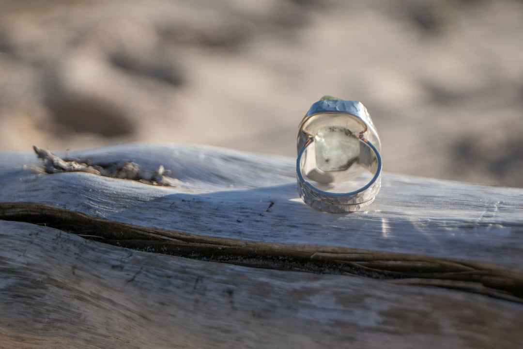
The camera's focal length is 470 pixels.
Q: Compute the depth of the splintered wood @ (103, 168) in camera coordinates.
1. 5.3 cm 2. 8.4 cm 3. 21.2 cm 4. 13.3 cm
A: 4
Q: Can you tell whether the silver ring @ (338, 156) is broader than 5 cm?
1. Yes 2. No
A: 2
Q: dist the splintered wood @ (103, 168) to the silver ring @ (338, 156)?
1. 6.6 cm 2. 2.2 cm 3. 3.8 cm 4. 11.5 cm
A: 1
